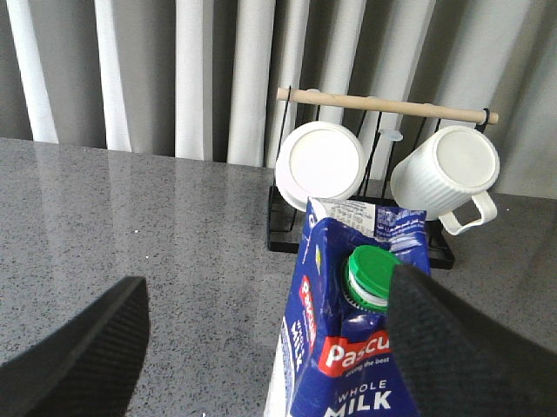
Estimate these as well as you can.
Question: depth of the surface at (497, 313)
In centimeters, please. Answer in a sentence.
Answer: From where the picture was taken, the surface at (497, 313) is about 46.0 centimeters away.

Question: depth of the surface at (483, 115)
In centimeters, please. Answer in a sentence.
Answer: From where the picture was taken, the surface at (483, 115) is about 47.0 centimeters away.

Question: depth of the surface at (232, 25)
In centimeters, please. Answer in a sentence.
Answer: From where the picture was taken, the surface at (232, 25) is about 60.3 centimeters away.

